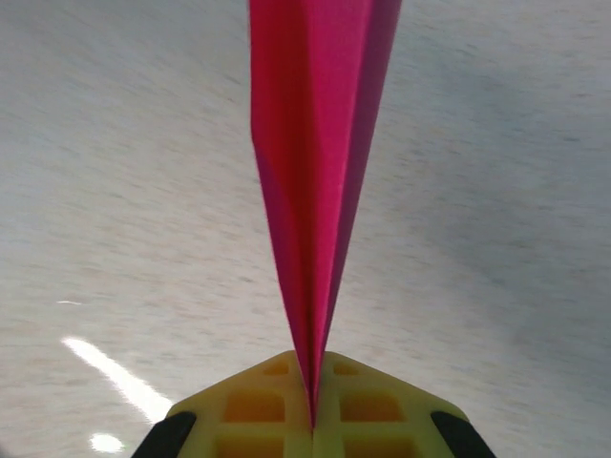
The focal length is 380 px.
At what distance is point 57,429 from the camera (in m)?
0.25

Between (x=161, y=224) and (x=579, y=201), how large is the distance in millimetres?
314

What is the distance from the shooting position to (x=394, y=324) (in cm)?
26.2

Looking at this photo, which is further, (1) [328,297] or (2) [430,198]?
(2) [430,198]

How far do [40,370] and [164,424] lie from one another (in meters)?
0.27

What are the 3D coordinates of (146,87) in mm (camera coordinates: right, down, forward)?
(-131, -119, 304)

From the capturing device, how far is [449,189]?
0.28 metres

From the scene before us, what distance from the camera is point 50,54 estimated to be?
1.025ft

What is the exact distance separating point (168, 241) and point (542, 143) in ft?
0.97

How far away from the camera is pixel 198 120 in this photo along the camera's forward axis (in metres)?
0.30

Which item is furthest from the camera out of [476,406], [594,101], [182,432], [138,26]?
[138,26]

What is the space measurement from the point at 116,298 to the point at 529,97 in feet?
1.16

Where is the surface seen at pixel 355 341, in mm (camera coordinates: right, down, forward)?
(34, 76, 261)

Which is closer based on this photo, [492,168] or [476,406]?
[476,406]

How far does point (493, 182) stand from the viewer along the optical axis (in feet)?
0.93

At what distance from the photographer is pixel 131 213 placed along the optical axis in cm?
28.3

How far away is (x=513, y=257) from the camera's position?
270 millimetres

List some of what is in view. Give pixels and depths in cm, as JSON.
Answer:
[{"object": "plane", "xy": [320, 143], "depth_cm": 8.6}]
